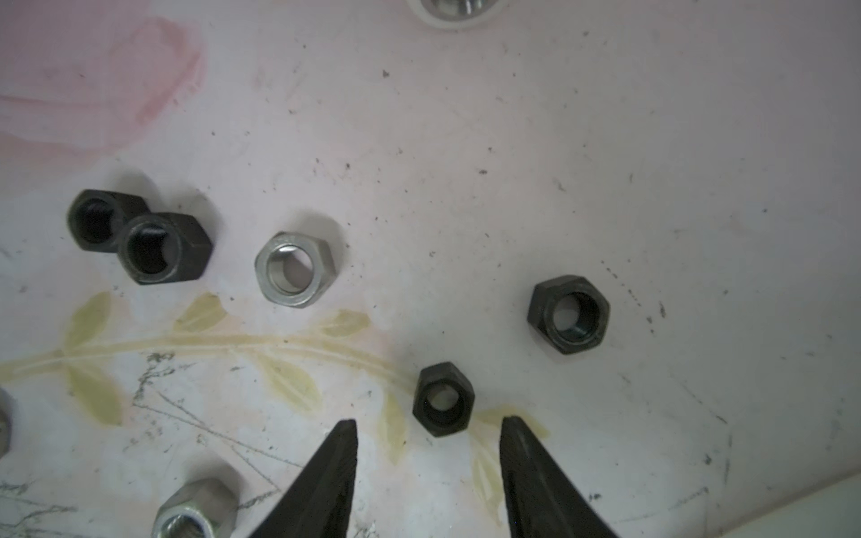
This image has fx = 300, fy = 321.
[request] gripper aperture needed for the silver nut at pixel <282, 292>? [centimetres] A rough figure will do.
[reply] 3 centimetres.
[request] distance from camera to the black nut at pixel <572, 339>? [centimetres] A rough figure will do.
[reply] 11 centimetres.
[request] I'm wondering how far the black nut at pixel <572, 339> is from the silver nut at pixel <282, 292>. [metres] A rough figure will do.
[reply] 0.11 metres.
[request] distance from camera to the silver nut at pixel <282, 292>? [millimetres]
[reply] 109 millimetres.
